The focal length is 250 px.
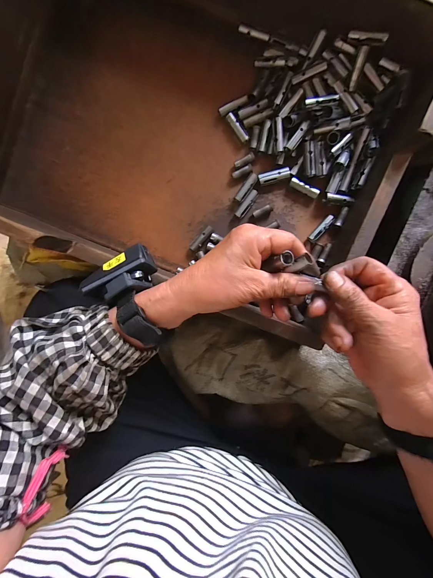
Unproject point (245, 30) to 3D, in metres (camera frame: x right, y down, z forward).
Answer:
(0.033, -0.297, 0.291)

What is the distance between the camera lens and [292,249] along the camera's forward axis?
22.1 cm

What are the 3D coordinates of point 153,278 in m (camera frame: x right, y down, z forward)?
(-0.068, -0.011, 0.272)

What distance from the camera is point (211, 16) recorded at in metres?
0.307

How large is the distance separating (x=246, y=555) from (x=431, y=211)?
1.213ft

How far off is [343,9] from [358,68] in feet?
0.325

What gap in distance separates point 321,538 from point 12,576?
250mm

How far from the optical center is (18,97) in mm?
305

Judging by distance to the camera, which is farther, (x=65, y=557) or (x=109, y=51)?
(x=109, y=51)

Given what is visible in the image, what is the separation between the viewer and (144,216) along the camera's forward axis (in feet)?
1.081

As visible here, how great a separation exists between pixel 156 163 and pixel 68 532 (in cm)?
37.2

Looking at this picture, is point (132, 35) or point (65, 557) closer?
point (65, 557)

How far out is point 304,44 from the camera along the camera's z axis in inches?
11.46

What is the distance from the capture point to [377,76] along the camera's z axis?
274mm

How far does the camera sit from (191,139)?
31.8cm

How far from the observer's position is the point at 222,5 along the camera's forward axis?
30.8cm

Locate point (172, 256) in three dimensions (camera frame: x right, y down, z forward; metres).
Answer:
(-0.058, -0.043, 0.333)

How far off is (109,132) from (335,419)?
477mm

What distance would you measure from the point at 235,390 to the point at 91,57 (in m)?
0.462

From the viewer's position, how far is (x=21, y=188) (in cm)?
33.2

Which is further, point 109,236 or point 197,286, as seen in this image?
point 109,236
